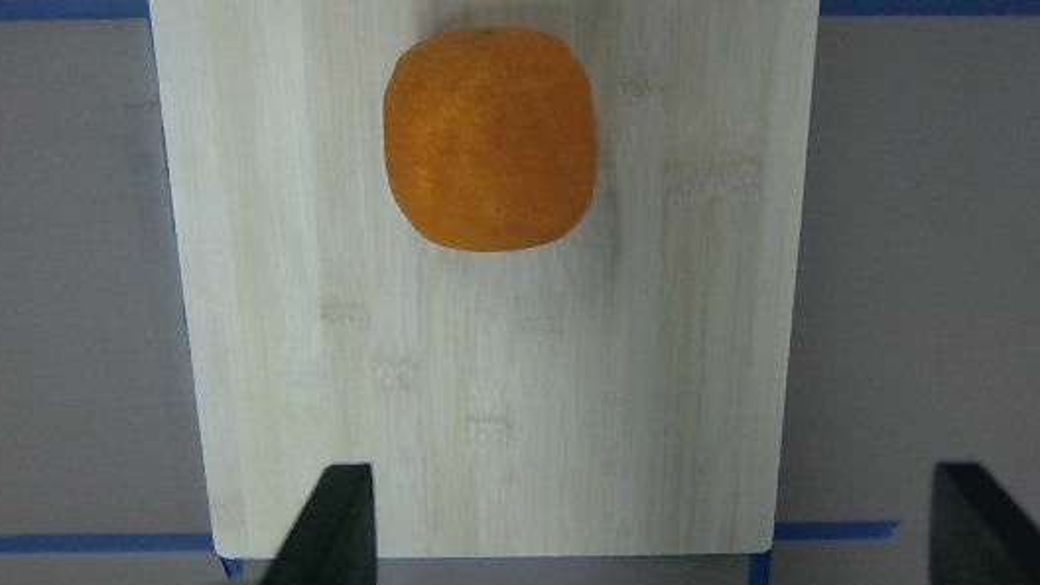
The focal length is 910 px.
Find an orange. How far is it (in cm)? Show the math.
Pixel: (487, 107)
Edge pixels: (490, 28), (490, 249)
Apparent size = 249 - 28 = 221 px
Actual size ~ 7.0 cm
Distance from the camera = focal length * actual size / apparent size = 910 * 7.0 / 221 = 28.8 cm
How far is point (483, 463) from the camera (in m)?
0.39
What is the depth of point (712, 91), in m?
0.34
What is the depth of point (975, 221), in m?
0.38
